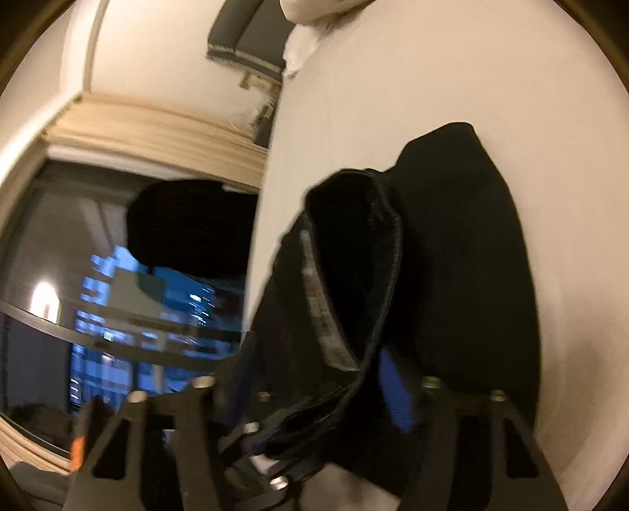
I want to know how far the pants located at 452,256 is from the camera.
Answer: 11.0 centimetres
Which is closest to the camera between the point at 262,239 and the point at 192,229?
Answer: the point at 262,239
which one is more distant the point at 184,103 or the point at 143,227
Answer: the point at 184,103
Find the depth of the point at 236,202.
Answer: 124.4 centimetres
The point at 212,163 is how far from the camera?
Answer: 145.0 centimetres
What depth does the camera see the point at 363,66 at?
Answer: 35.5 centimetres
